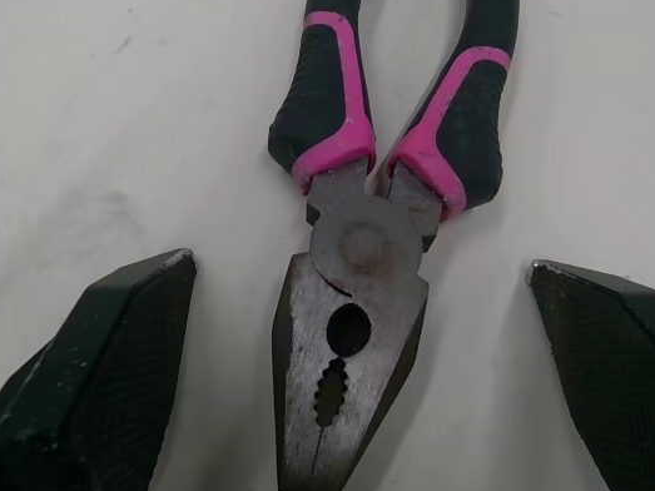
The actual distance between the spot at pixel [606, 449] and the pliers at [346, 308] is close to 0.05 metres.
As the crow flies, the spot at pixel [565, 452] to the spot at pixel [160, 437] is 0.07 metres.
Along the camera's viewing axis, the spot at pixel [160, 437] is 0.08 metres out.
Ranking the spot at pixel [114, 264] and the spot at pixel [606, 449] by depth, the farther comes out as the spot at pixel [114, 264].
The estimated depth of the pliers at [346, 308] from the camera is 0.08 metres.
